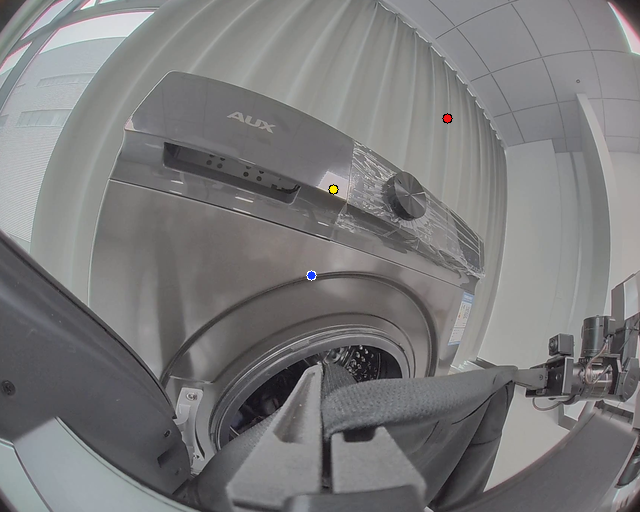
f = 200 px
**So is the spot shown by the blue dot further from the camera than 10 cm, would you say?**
Yes.

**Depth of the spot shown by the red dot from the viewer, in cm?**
Close to 109.9 cm.

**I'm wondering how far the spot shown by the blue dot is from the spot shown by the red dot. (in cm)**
That's roughly 167.4 cm.

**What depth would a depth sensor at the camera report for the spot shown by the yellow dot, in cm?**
Roughly 17.6 cm.

